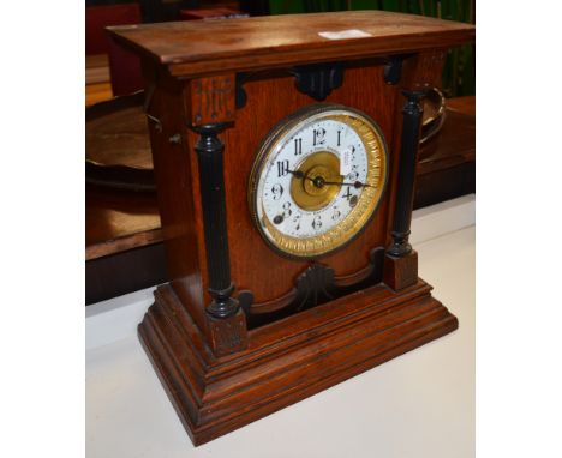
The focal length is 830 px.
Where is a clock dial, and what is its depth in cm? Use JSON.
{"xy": [317, 180], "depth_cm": 76.0}
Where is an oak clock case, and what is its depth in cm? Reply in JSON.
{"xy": [240, 216], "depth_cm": 74.7}
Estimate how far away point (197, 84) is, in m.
0.654
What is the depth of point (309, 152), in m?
0.743
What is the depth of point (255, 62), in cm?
65.9
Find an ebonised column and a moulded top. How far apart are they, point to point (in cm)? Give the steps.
Ebonised column: pixel (214, 220), depth: about 71.5 cm
Moulded top: pixel (288, 40), depth: about 68.5 cm
Difference in the image plane: about 16.1 cm
Depth difference = 71.5 - 68.5 = 3.0 cm
Straight-line distance = sqrt(difference in the image plane^2 + depth difference^2) = sqrt(16.1^2 + 3.0^2) = 16.4 cm
